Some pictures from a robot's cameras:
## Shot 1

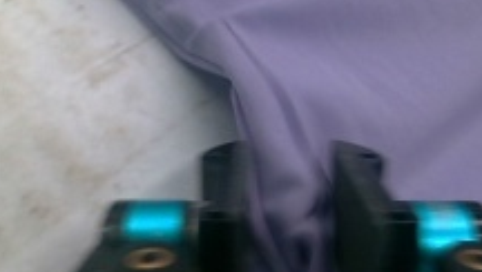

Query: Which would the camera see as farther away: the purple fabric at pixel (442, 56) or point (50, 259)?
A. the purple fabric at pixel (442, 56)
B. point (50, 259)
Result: A.
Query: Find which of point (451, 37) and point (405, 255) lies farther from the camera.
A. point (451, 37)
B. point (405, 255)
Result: A.
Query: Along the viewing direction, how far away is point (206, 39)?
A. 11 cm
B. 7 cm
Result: A.
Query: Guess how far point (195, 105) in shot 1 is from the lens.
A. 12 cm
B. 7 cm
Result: A.
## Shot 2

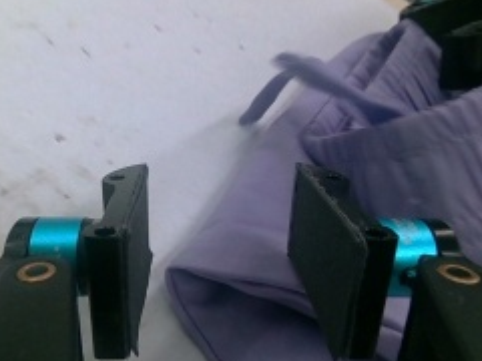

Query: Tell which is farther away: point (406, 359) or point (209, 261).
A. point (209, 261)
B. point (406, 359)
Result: A.
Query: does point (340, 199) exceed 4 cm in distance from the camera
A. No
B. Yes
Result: B.
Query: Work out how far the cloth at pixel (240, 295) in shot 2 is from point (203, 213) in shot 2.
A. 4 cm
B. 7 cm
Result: A.
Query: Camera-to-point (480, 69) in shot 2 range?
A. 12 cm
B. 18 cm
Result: B.
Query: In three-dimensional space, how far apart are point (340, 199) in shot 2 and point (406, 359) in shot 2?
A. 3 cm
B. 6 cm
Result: A.
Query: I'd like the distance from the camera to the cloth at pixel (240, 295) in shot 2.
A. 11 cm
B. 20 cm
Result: A.
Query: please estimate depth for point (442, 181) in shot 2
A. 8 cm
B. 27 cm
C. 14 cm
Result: C.
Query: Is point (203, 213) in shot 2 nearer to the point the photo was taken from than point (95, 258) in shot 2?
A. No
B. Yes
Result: A.
